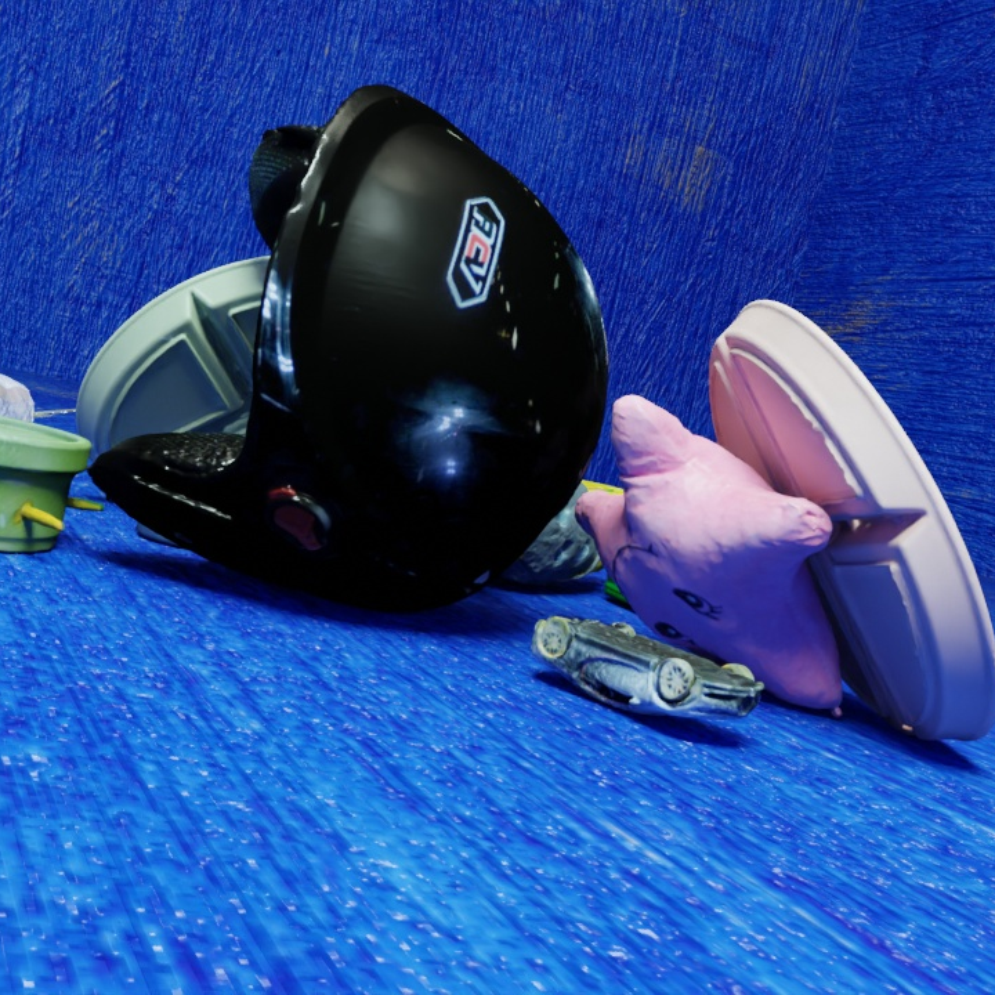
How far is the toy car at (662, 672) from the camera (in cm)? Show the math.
Endpoints: (533, 632), (752, 711)
True size ~ 9.8 cm
Size in pixels = sqrt((752 - 533)**2 + (711 - 632)**2) = 233 px
Focal length ~ 1270 px
Distance = focal length * true size / size in pixels = 1270 * 9.8 / 233 = 53.4 cm
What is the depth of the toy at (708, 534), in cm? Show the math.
Endpoints: (575, 512), (840, 678)
True size ~ 15.6 cm
Size in pixels = sqrt((840 - 575)**2 + (678 - 512)**2) = 313 px
Distance = focal length * true size / size in pixels = 1270 * 15.6 / 313 = 63.3 cm
